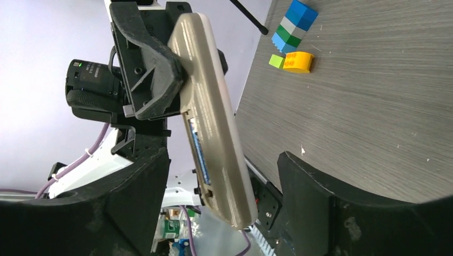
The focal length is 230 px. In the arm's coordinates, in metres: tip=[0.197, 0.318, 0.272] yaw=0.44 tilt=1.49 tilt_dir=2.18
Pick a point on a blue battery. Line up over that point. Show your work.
Blue battery: pixel (198, 152)
Where the gripper would land: (223, 154)
Error right in the image ≈ -0.003 m
Error up in the image ≈ 0.000 m
Image right, in the arm's axes = (cos(yaw), sin(yaw)) = (cos(0.44), sin(0.44)) = (0.905, 0.426)
Image up, in the arm's axes = (-sin(yaw), cos(yaw)) = (-0.426, 0.905)
Move = error right · image right + error up · image up = -0.003 · (0.905, 0.426) + 0.000 · (-0.426, 0.905) = (-0.003, -0.001) m
Target = tip + move = (0.197, 0.318) + (-0.003, -0.001) = (0.194, 0.317) m
Length of the move = √((-0.003)² + (-0.001)²) = 0.003 m
Lined up to begin with (within 0.02 m)? 0.003 < 0.02, so yes
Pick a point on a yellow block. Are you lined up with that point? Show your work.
Yellow block: pixel (298, 61)
Where the gripper would land: (223, 154)
Error right in the image ≈ -0.104 m, ignoring height (the point only appears right of the landing spot because of the viewpoint)
Error up in the image ≈ 0.269 m
Image right, in the arm's axes = (cos(yaw), sin(yaw)) = (cos(0.44), sin(0.44)) = (0.905, 0.426)
Image up, in the arm's axes = (-sin(yaw), cos(yaw)) = (-0.426, 0.905)
Move = error right · image right + error up · image up = -0.104 · (0.905, 0.426) + 0.269 · (-0.426, 0.905) = (-0.209, 0.199) m
Target = tip + move = (0.197, 0.318) + (-0.209, 0.199) = (-0.012, 0.517) m
Length of the move = √((-0.209)² + 0.199²) = 0.289 m
Lined up (within 0.02 m)? 0.289 ≥ 0.02, so no
